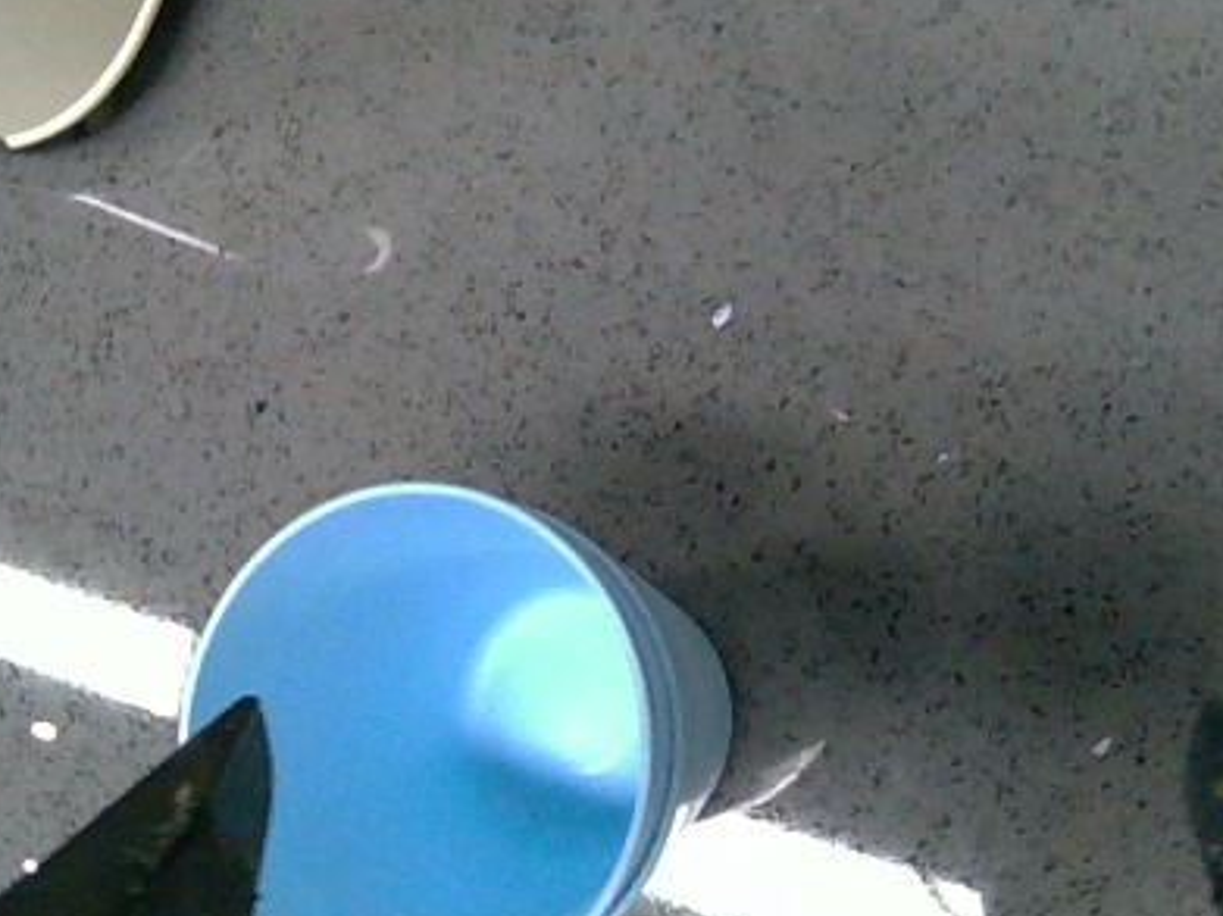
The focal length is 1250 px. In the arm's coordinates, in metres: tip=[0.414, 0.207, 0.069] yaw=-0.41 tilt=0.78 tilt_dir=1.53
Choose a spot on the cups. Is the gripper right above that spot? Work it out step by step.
Cups: at (430, 754)
Going straight down, the gripper lands at: (904, 713)
Gap right in the picture ≈ -0.089 m
Gap up in the picture ≈ -0.009 m
Picture right, in the arm's axes = (cos(yaw), sin(yaw)) = (cos(-0.41), sin(-0.41)) = (0.917, -0.399)
Picture up, in the arm's axes = (-sin(yaw), cos(yaw)) = (0.399, 0.917)
Move = gap right * picture right + gap up * picture up = -0.089 * (0.917, -0.399) + (-0.009) * (0.399, 0.917) = (-0.085, 0.027) m
Goal = tip + move = (0.414, 0.207) + (-0.085, 0.027) = (0.329, 0.234) m
Distance to move = sqrt((-0.085)^2 + 0.027^2) = 0.089 m
Lined up (within 0.02 m)? 0.089 >= 0.02, so no
